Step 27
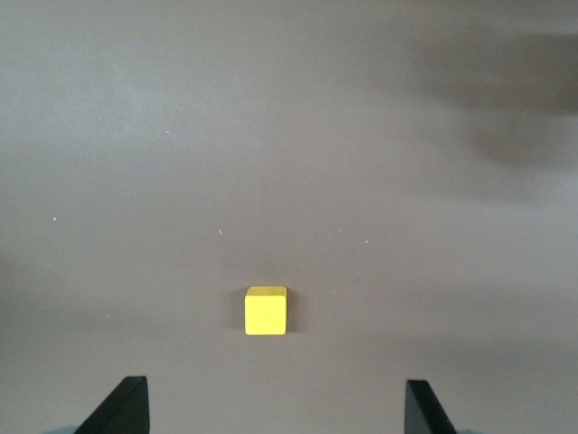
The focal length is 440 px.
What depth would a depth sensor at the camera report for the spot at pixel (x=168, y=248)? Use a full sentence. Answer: The spot at pixel (x=168, y=248) has a depth from the camera of 0.580 m.
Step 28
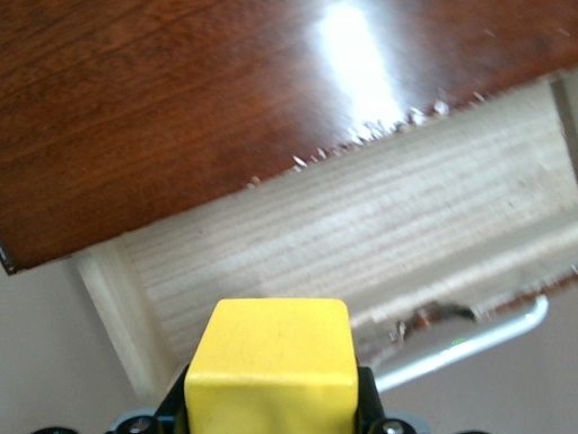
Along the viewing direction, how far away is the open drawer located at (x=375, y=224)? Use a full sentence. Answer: The z-distance from the camera to the open drawer located at (x=375, y=224) is 0.279 m.
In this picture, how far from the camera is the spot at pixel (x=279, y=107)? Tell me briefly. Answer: The depth of the spot at pixel (x=279, y=107) is 0.188 m.
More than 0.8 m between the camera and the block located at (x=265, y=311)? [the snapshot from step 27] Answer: no
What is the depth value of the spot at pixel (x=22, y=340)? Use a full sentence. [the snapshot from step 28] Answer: In camera coordinates, the spot at pixel (x=22, y=340) has a depth of 0.349 m.
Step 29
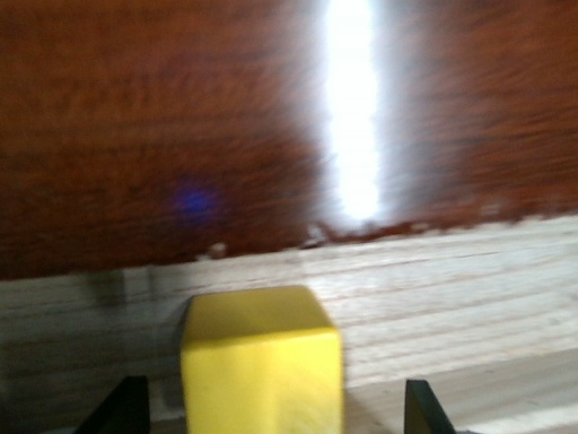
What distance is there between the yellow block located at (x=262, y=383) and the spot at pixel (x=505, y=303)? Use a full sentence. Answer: The vector from the yellow block located at (x=262, y=383) to the spot at pixel (x=505, y=303) has a length of 0.125 m.
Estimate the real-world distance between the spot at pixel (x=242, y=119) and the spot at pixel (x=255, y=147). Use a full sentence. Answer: As the crow flies, the spot at pixel (x=242, y=119) to the spot at pixel (x=255, y=147) is 0.006 m.
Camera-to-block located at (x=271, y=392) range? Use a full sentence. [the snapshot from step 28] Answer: The picture puts the block located at (x=271, y=392) at a depth of 0.119 m.
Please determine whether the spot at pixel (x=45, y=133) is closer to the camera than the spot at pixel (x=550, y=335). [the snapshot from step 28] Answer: yes
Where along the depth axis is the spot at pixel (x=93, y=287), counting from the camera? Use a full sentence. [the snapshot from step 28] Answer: In camera coordinates, the spot at pixel (x=93, y=287) has a depth of 0.223 m.
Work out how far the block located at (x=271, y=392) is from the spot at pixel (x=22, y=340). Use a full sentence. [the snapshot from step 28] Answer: The actual distance between the block located at (x=271, y=392) and the spot at pixel (x=22, y=340) is close to 0.313 m.
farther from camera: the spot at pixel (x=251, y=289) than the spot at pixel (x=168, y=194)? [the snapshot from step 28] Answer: yes
